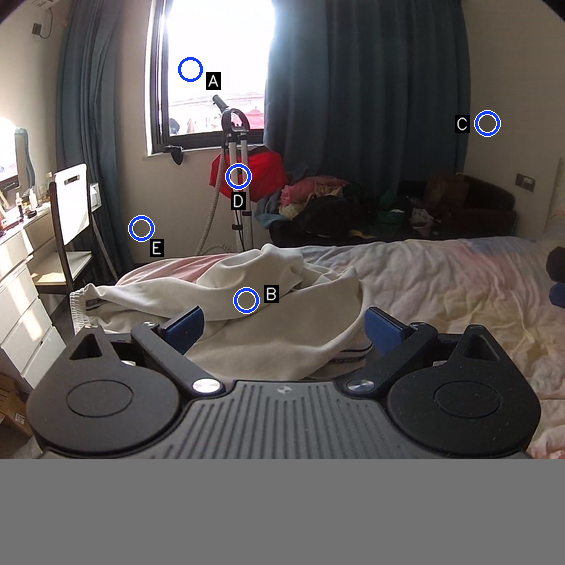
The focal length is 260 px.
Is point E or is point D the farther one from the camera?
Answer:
As for point E and point D, the farther away is point E.
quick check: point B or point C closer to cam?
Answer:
Looking at point B and point C, the camera sits closer to point B.
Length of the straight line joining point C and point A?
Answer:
Straight-line distance, point C to point A: 2.17m.
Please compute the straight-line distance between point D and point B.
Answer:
Between point D and point B, the distance is 0.91m.
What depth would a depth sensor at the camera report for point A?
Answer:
The image puts point A at a depth of 1.52m.
